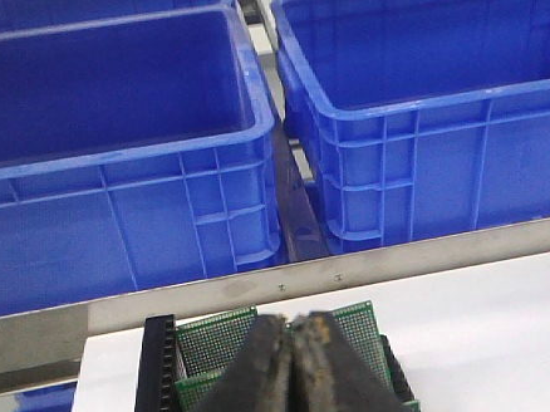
Depth comparison of point (495, 211) and point (143, 359): the farther is point (495, 211).
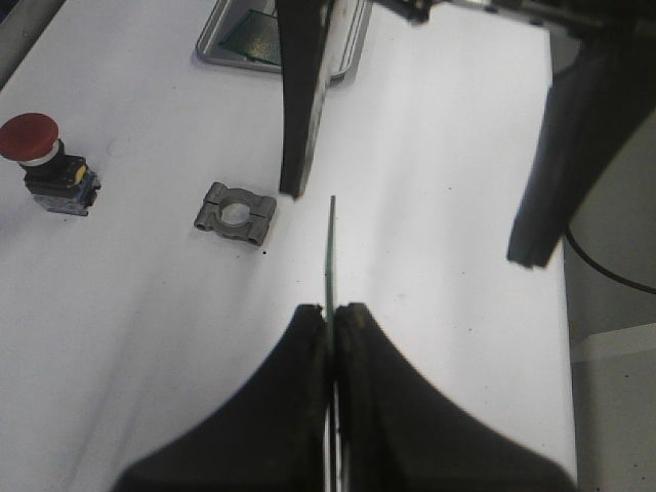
Depth comparison of point (419, 375) and point (369, 81): the farther is point (369, 81).
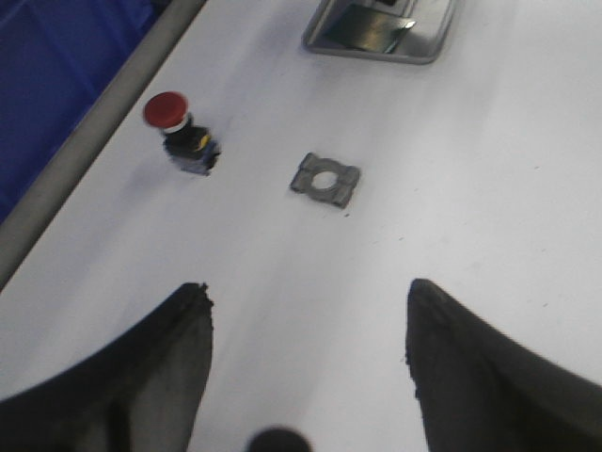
Depth comparison of point (26, 43) and point (74, 102): the farther is point (74, 102).
